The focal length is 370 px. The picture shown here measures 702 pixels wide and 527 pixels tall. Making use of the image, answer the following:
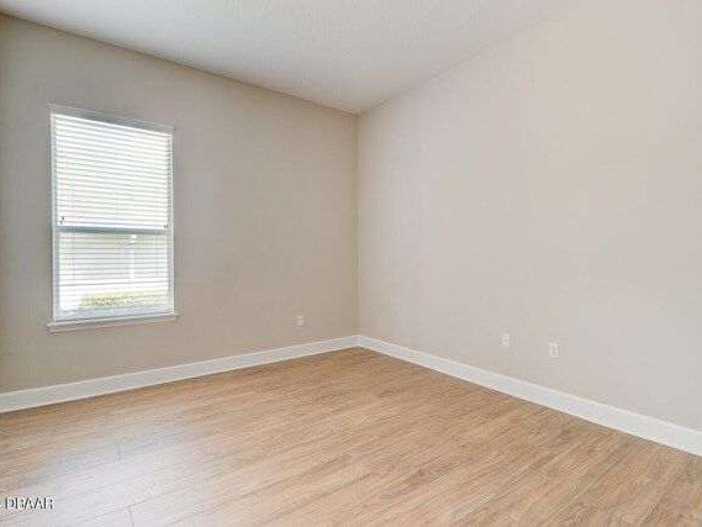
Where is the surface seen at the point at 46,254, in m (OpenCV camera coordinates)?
(-2.38, -0.07, 2.89)

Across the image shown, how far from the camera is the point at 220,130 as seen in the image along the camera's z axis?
369 cm

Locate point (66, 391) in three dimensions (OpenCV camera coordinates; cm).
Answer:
(-229, 103, 297)

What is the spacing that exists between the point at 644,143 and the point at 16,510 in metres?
4.00

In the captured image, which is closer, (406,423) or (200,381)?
(406,423)

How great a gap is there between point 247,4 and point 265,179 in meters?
1.67

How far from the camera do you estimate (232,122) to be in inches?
148

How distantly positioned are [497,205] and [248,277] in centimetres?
255

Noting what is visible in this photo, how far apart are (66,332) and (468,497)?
3.16 metres

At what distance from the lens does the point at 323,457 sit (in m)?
2.16

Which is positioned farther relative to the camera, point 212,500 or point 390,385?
point 390,385

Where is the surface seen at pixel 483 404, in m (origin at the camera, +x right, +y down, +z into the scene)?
(1.04, 1.11, 2.92)

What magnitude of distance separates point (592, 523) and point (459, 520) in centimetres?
58

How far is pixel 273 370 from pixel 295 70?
298 centimetres

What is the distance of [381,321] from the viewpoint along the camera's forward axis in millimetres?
4476

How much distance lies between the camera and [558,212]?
2.82 metres

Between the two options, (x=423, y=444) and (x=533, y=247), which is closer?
(x=423, y=444)

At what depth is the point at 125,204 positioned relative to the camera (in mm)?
3208

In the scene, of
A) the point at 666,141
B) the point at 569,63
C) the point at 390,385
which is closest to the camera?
the point at 666,141

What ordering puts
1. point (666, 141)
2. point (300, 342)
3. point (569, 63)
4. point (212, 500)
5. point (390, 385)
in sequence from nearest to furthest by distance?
point (212, 500) → point (666, 141) → point (569, 63) → point (390, 385) → point (300, 342)

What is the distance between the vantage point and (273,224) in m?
4.07

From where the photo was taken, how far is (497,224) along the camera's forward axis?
323 cm

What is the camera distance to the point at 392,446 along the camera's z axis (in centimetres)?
228
